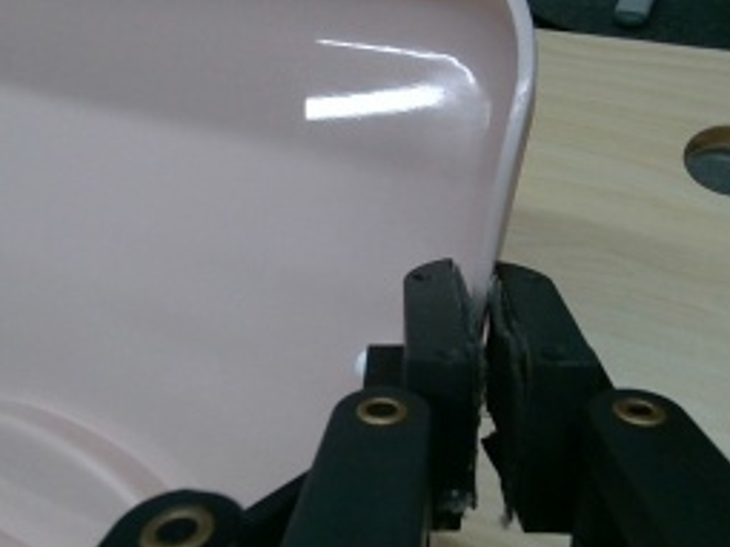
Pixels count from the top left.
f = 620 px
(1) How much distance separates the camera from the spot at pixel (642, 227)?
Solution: 11.9 inches
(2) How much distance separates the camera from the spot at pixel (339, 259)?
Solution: 6.6 inches
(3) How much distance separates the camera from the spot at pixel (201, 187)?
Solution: 7.4 inches
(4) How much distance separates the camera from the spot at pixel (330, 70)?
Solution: 6.6 inches
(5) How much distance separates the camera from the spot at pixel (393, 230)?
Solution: 6.3 inches
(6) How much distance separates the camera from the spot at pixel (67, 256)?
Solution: 8.3 inches
